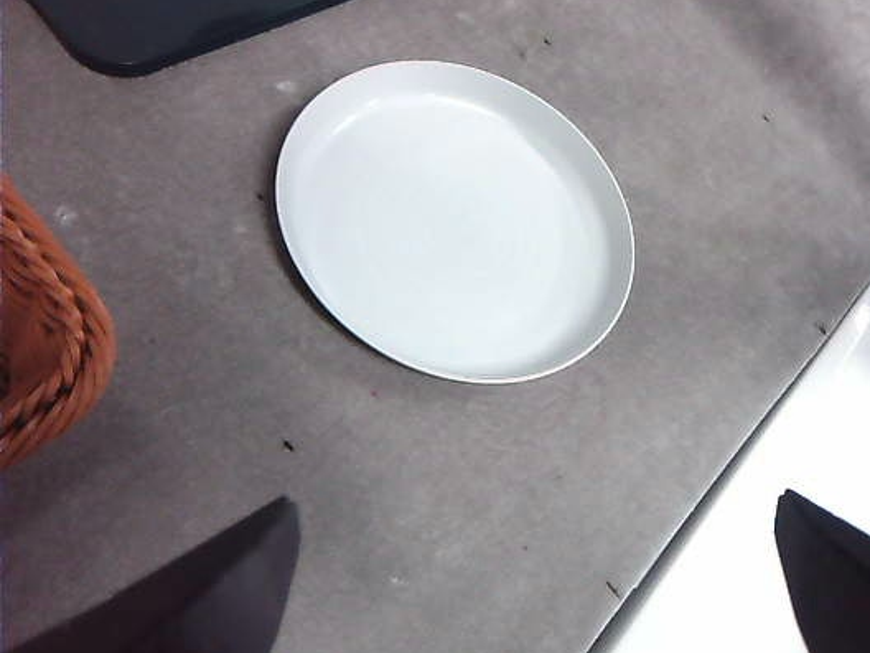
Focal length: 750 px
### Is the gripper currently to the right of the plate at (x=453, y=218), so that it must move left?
Yes.

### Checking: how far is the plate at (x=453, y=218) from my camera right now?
15.4 in.

